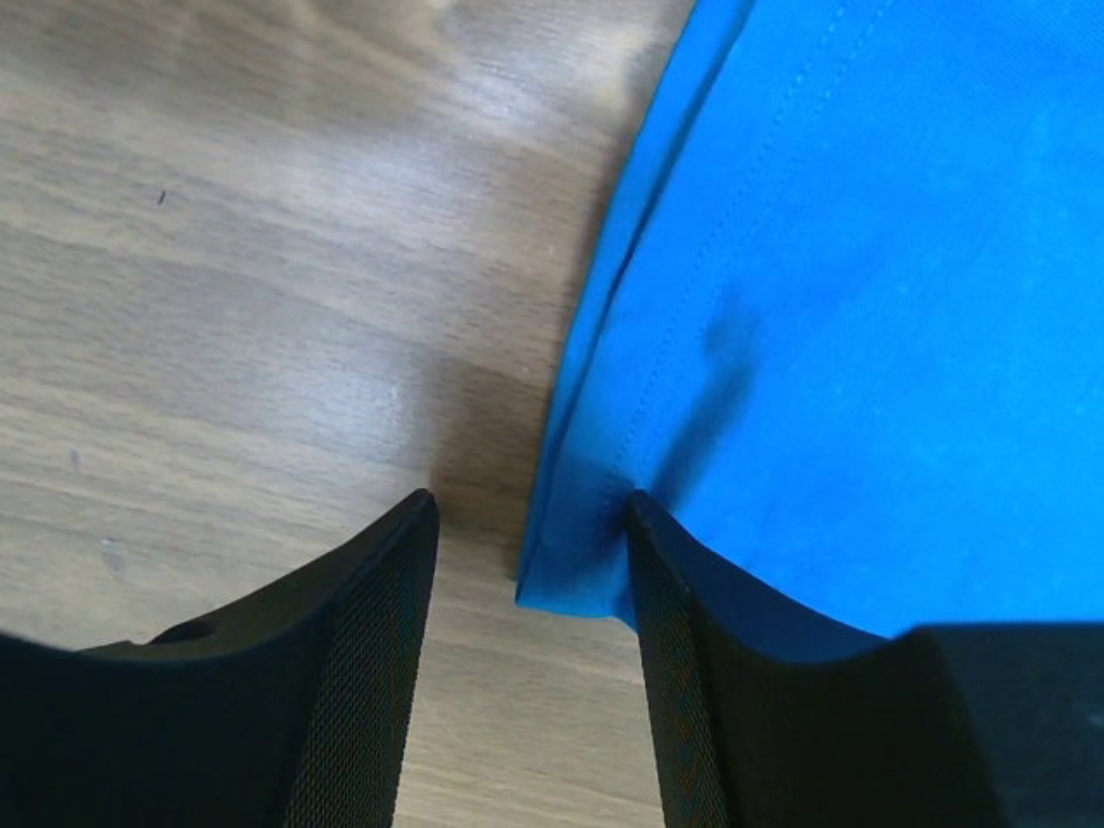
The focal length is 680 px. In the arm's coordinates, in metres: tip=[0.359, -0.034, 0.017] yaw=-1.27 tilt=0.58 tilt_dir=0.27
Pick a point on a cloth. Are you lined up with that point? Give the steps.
Cloth: at (834, 349)
Going straight down, the gripper lands at: (527, 505)
Gap right in the image ≈ 0.065 m
Gap up in the image ≈ 0.034 m
Image right, in the arm's axes = (cos(yaw), sin(yaw)) = (cos(-1.27), sin(-1.27)) = (0.296, -0.955)
Image up, in the arm's axes = (-sin(yaw), cos(yaw)) = (0.955, 0.296)
Move = gap right × image right + gap up × image up = 0.065 × (0.296, -0.955) + 0.034 × (0.955, 0.296) = (0.052, -0.052) m
Target = tip + move = (0.359, -0.034) + (0.052, -0.052) = (0.411, -0.086) m
Distance to move = √(0.052² + (-0.052)²) = 0.074 m
Lined up (within 0.02 m)? 0.074 ≥ 0.02, so no
